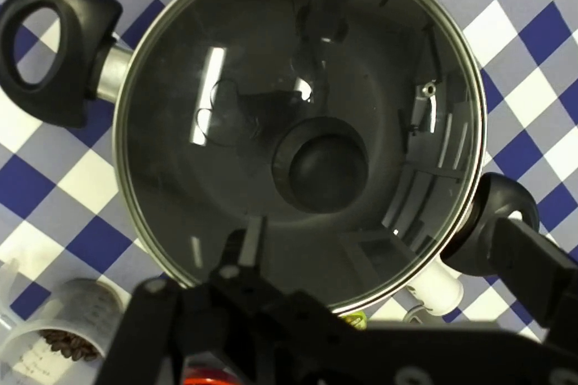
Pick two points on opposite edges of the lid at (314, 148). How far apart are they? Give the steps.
Actual size ≈ 24.3 cm
Edges: (116, 148), (481, 148)
Apparent size = 481 − 116 = 365 px
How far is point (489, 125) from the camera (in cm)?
40.9
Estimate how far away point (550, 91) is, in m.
0.407
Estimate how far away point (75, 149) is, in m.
0.349
